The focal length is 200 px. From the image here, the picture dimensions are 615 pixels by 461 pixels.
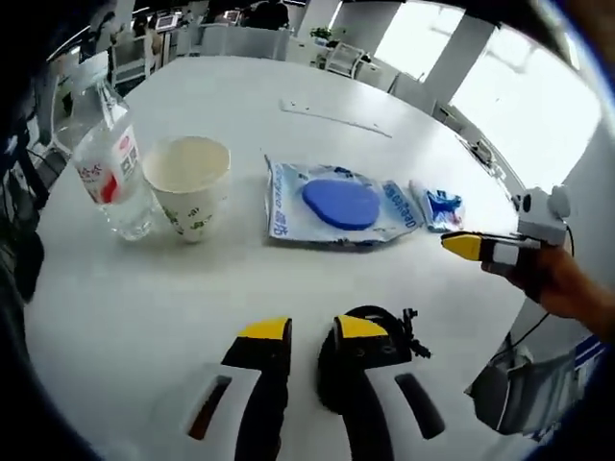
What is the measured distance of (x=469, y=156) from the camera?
88.6 cm

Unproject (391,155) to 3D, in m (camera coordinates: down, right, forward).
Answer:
(-0.164, 0.174, 0.408)

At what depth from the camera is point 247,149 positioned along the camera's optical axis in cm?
26.8

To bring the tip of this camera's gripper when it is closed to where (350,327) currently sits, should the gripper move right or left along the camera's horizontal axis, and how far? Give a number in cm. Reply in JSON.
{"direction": "right", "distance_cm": 2.1}

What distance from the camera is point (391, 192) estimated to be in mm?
293

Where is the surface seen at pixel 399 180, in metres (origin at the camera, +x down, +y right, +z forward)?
(-0.093, 0.164, 0.356)

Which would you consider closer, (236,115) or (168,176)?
(168,176)

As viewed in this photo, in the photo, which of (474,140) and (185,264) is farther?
(474,140)

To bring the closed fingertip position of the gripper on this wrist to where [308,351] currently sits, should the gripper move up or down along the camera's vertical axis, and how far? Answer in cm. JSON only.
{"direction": "down", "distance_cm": 5.6}

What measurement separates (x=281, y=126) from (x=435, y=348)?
419mm

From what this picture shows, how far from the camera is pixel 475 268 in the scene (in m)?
0.298

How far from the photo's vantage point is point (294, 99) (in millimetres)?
422

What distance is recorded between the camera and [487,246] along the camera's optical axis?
6.35 inches

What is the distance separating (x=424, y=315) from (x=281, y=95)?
1.739 ft

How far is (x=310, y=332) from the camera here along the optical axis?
16.3 centimetres

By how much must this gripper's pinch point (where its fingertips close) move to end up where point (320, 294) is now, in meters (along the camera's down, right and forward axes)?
(0.012, 0.009, 0.063)

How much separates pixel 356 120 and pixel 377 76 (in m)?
3.194

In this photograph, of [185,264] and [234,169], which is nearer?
[185,264]

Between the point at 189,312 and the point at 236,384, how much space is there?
4.60 inches

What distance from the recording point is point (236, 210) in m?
0.208

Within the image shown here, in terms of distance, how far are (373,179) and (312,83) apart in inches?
19.24

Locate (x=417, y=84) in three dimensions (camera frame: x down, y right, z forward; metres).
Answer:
(-1.097, 0.796, 1.107)

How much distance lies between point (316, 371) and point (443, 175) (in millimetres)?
564

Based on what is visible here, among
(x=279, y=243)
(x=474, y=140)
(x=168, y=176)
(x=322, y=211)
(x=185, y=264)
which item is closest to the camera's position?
(x=168, y=176)

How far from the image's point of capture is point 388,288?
214 mm

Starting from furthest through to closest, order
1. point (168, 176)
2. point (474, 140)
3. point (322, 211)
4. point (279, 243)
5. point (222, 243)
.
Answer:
point (474, 140) > point (322, 211) > point (279, 243) > point (222, 243) > point (168, 176)

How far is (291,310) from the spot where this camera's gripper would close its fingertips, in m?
0.054
